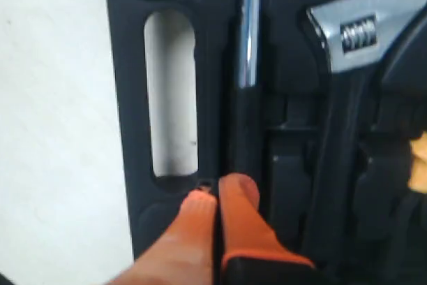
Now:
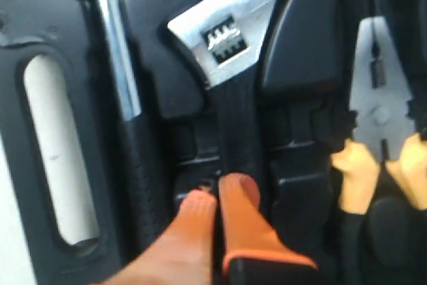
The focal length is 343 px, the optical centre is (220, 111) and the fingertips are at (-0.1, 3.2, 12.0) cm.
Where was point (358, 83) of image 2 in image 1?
out of view
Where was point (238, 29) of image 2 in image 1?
[375, 28]
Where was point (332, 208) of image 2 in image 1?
[404, 186]
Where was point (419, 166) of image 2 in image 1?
out of view
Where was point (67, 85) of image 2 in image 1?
[195, 45]
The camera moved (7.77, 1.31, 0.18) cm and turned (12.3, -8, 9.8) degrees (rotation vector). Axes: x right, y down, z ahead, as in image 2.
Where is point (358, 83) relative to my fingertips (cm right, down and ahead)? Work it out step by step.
Same point in image 1: out of view, so can't triangulate
Depth ≈ 14.5 cm
Right of the camera = (x - centre x) * depth / focal length = (358 - 220) * 14.5 / 343 = 5.8 cm
Down from the camera = (y - centre y) * depth / focal length = (83 - 111) * 14.5 / 343 = -1.2 cm
Offset = (right, down, depth) - fingertips = (5.8, -1.2, 14.5) - (-0.1, 3.2, 12.0) = (5.9, -4.4, 2.5) cm
Would closing now pinch that exact spot? no
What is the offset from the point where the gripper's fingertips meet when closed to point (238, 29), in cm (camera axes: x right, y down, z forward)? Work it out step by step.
Same point in image 1: (375, 28)
Lens distortion: small
With the camera's turn undone = (375, 28) rotated by (-12.3, 8, -9.8) degrees = (418, 70)
Shift in x = 418 - 238 = 180 px
Pixels from centre = 418 - 220 = 198 px
Depth = (focal length * move right - pixels from centre * move ahead) / shift = (343 * 7.77 - 198 * 0.18) / 180 = (2665.11 - 35.64) / 180 = 2629.47 / 180 = 14.6 cm
Right of the camera = (x - centre x) * depth / focal length = (238 - 220) * 14.6 / 343 = 0.8 cm
Down from the camera = (y - centre y) * depth / focal length = (29 - 111) * 14.6 / 343 = -3.5 cm
Offset = (right, down, depth) - fingertips = (0.8, -3.5, 14.6) - (-0.1, 3.2, 12.0) = (0.9, -6.7, 2.6) cm
Would closing now pinch that exact spot? no
